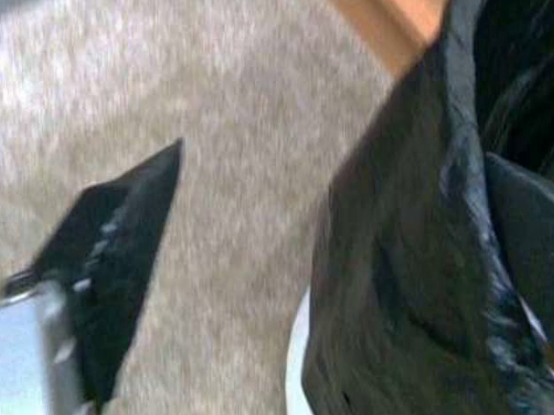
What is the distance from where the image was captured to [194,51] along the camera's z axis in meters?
0.45

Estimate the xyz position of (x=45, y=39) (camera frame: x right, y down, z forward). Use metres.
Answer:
(-0.209, -0.115, 0.393)

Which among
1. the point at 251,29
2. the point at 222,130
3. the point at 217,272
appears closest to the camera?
the point at 217,272

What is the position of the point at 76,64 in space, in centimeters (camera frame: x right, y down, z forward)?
(-18.3, -9.8, 39.7)

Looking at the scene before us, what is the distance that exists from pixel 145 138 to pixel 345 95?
0.770 ft

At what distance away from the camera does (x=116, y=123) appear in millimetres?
392

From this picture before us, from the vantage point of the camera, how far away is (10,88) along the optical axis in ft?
1.21

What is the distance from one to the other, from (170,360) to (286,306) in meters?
0.10

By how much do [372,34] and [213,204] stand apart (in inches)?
10.86

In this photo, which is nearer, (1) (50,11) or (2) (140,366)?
(2) (140,366)

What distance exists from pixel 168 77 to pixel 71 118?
0.309 ft

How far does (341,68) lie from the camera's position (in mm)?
517

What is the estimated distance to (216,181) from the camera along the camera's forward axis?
1.337ft

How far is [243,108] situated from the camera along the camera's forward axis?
445mm

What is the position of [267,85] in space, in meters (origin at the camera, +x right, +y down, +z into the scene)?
(-0.010, -0.100, 0.467)

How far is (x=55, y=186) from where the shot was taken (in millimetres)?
356

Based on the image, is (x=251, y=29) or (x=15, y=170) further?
(x=251, y=29)

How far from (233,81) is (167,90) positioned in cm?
7.0

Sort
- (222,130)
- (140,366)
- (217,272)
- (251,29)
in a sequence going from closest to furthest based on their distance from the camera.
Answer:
1. (140,366)
2. (217,272)
3. (222,130)
4. (251,29)

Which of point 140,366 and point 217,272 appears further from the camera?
point 217,272

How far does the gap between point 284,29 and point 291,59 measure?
34 mm

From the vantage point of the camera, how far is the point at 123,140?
1.276ft

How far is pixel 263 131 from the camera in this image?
44.4 centimetres
